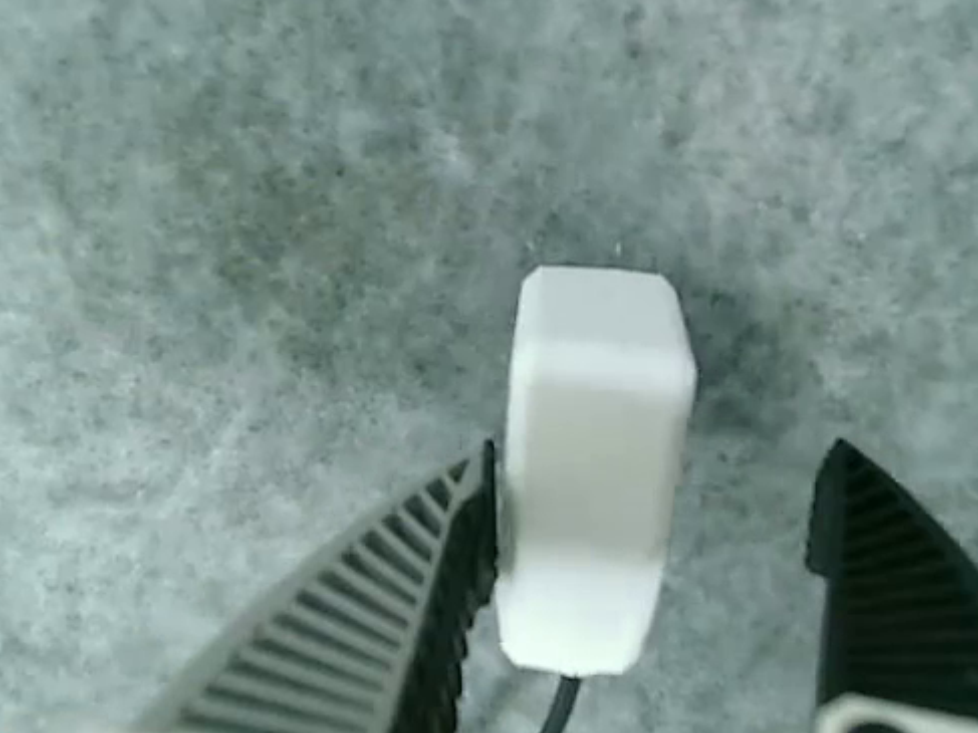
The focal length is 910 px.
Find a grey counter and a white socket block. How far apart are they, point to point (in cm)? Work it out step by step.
Grey counter: at (252, 81), depth ≈ 11.8 cm
White socket block: at (591, 444), depth ≈ 10.5 cm
Difference across the image ≈ 6.3 cm
Depth difference = 11.8 - 10.5 = 1.3 cm
Total distance = sqrt(difference across the image^2 + depth difference^2) = sqrt(6.3^2 + 1.3^2) = 6.4 cm
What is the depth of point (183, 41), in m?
0.117
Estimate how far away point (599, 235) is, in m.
0.122
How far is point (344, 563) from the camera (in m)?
0.098
